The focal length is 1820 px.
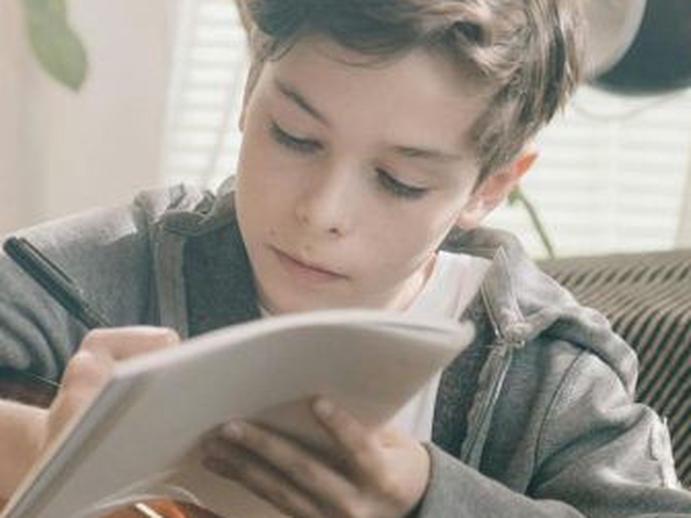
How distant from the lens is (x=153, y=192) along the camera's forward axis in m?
1.41

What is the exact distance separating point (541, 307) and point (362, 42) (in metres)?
0.24

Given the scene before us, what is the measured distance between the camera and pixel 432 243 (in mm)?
1251

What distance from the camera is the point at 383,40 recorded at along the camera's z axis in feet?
3.92

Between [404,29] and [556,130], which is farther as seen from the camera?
[556,130]

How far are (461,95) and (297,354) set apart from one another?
16.7 inches

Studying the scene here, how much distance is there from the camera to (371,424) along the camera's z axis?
98 centimetres

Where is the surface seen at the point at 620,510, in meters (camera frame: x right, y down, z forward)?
(0.18, 0.17, 1.22)

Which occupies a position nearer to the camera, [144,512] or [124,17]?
[144,512]

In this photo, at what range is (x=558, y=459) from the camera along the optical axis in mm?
1258

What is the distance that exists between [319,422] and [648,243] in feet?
5.92

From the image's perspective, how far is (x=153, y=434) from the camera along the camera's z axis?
85cm

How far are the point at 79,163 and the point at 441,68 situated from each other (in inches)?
49.4

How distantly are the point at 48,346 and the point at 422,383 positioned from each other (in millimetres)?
455

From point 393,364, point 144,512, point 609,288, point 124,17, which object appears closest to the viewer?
point 393,364

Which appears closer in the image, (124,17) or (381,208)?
(381,208)

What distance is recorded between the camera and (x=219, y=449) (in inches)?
38.7

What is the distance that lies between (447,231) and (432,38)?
0.15m

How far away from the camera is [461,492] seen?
1094 millimetres

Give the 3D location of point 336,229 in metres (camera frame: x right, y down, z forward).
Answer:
(-0.01, -0.02, 1.18)

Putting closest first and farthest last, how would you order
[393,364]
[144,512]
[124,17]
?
[393,364]
[144,512]
[124,17]

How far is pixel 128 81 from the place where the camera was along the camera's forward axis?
2.40 metres

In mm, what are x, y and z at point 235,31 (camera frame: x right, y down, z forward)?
(-150, -309, 2484)
